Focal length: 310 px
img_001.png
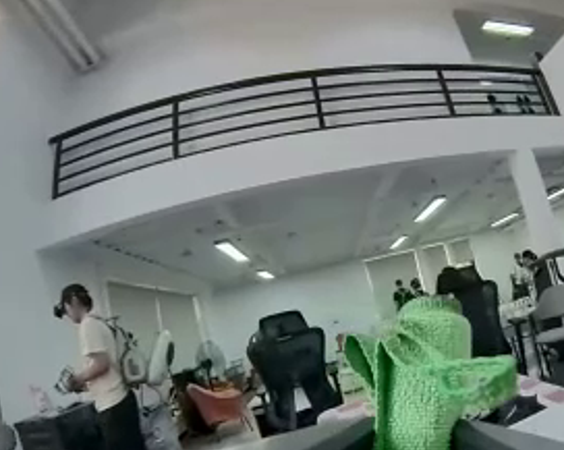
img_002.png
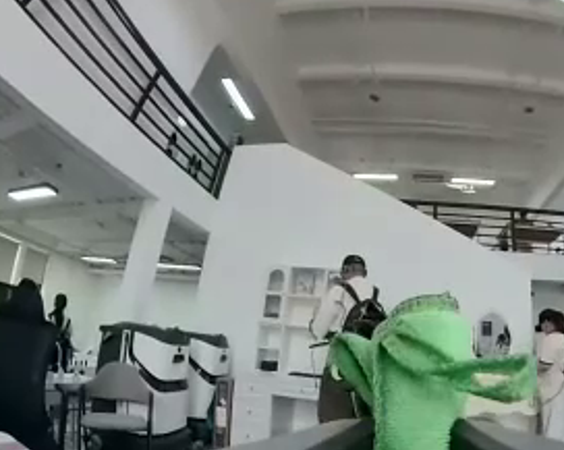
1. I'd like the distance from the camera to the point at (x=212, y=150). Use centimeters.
464 centimeters.
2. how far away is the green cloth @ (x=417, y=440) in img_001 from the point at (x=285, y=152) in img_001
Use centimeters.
312 centimeters.
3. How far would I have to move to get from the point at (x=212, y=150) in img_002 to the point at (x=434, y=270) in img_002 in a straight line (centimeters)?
338 centimeters.
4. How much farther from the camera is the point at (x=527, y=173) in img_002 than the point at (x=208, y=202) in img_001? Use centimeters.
186 centimeters.
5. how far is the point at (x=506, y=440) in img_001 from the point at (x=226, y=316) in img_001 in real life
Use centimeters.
629 centimeters.
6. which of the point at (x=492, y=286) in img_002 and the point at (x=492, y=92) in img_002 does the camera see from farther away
The point at (x=492, y=92) in img_002.
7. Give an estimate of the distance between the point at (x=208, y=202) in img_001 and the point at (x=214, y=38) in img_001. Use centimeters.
216 centimeters.
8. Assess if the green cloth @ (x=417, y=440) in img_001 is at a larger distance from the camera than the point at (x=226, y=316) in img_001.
No.
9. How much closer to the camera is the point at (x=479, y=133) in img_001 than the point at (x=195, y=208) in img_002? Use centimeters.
119 centimeters.
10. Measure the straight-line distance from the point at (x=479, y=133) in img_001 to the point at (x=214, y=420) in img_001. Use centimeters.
517 centimeters.
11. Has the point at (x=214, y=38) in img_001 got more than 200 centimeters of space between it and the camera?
Yes.
